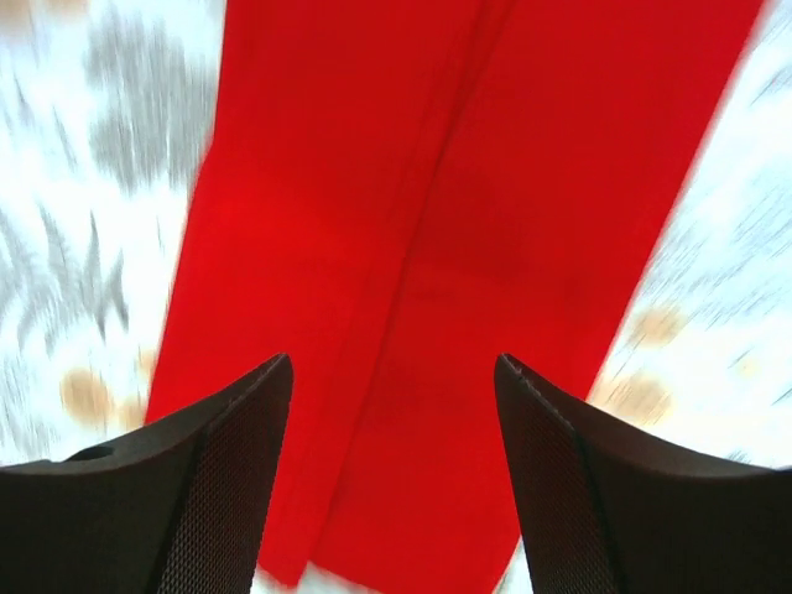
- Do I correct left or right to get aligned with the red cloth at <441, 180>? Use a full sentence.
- Measured against the claw, the red cloth at <441, 180> lies right.
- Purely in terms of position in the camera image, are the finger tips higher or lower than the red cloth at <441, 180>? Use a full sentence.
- The finger tips are lower in the camera image.
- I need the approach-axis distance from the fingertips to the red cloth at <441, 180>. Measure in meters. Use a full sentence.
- The fingertips would draw even with the red cloth at <441, 180> after a forward move of 0.115 m.
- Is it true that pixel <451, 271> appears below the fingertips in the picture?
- No.
